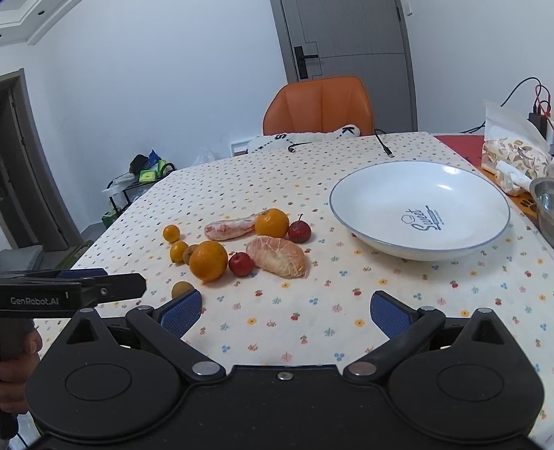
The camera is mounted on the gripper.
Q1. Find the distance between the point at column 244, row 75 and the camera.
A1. 1.641 m

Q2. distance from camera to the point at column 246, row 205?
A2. 0.412 m

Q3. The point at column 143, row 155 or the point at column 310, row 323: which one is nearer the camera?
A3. The point at column 310, row 323

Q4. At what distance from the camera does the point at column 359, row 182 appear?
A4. 0.333 m

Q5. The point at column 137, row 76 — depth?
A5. 1.645 m

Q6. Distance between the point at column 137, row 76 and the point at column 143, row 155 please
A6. 0.674 m

